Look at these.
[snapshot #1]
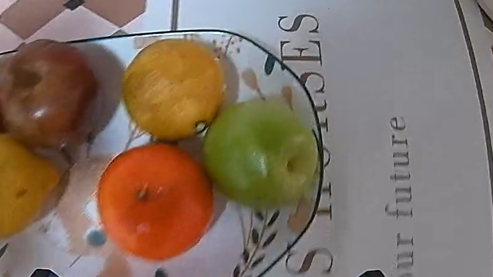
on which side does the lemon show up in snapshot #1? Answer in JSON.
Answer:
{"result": "left"}
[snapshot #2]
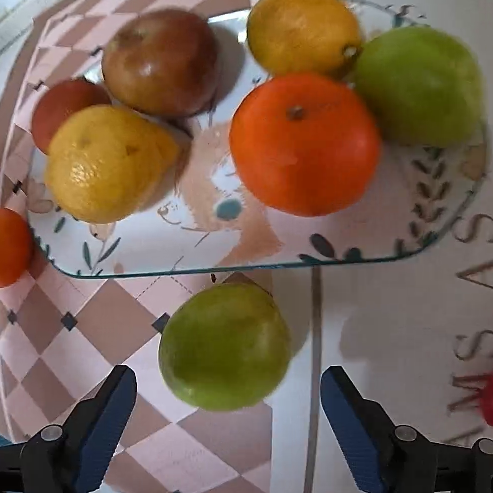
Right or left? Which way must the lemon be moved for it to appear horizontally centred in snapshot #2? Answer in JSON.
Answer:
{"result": "right"}
